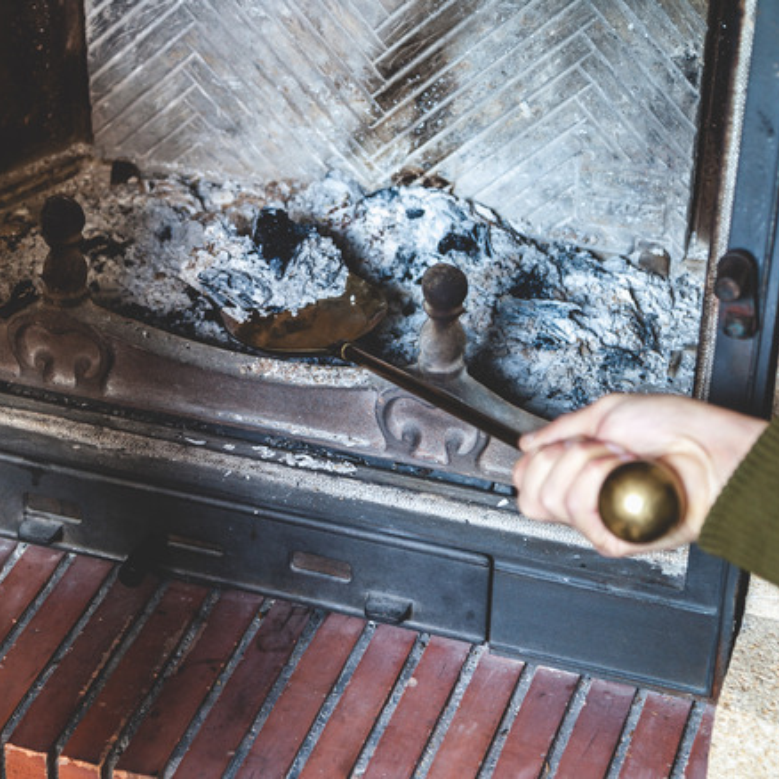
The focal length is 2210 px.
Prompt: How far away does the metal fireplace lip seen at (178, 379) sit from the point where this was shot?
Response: 1.57 metres.

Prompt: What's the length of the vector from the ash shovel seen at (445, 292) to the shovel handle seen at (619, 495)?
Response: 0.34 metres.

